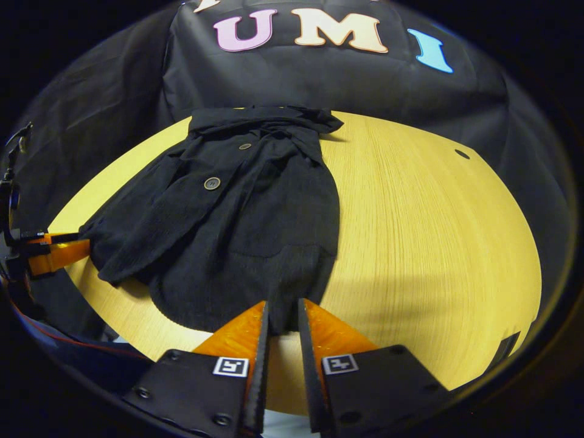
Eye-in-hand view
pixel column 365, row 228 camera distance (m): 0.190
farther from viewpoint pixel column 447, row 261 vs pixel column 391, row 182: pixel column 391, row 182
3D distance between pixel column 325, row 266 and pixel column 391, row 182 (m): 0.177
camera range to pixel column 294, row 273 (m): 0.146
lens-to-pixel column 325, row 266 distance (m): 0.159
